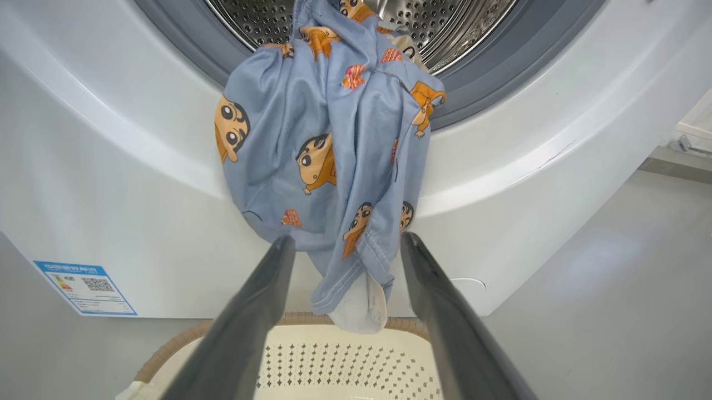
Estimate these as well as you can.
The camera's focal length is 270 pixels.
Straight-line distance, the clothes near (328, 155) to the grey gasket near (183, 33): 0.113 m.
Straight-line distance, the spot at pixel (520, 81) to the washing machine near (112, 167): 0.304 m.
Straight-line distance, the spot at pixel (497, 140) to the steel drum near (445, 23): 0.330 m.
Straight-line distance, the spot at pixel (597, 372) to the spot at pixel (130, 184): 0.666 m.
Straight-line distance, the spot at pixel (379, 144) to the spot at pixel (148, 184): 0.174 m.
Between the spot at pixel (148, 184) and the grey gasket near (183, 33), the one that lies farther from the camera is the spot at pixel (148, 184).
